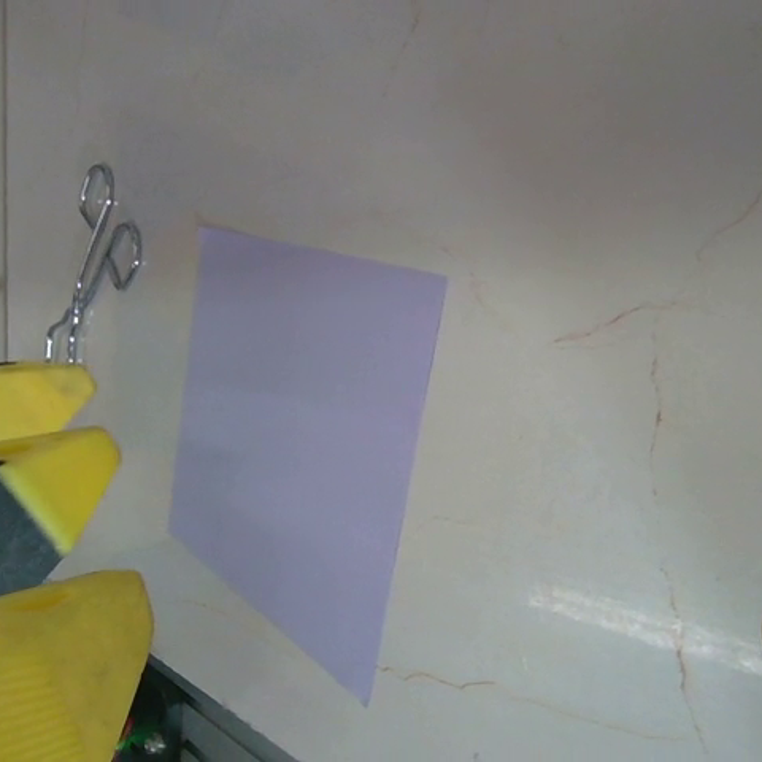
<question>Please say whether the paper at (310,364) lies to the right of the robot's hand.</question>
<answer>no</answer>
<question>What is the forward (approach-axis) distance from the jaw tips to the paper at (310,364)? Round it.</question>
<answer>21 centimetres</answer>
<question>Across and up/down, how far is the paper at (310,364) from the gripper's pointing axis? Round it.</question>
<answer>7 centimetres to the left, 6 centimetres down</answer>
